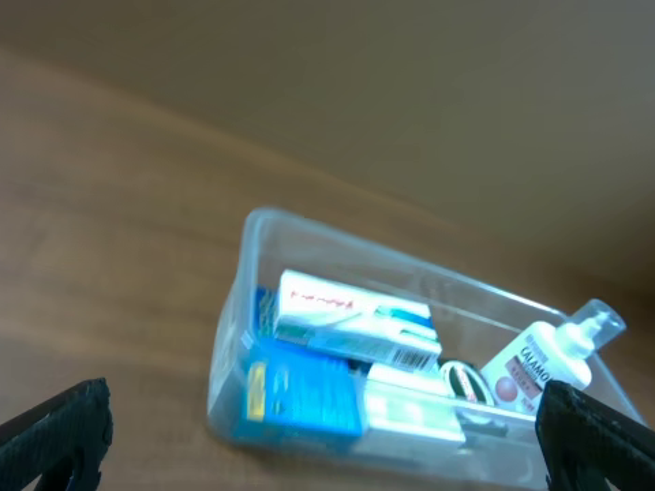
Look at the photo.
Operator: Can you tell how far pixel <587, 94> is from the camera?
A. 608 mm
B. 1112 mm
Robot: A. 608 mm
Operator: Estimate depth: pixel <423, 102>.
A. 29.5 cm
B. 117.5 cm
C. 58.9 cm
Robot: C. 58.9 cm
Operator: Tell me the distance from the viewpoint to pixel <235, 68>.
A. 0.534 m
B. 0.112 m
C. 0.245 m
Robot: A. 0.534 m
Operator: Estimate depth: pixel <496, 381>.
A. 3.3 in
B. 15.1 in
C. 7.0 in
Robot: B. 15.1 in
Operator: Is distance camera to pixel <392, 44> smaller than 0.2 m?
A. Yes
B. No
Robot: B. No
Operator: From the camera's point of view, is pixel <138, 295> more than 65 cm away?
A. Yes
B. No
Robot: B. No
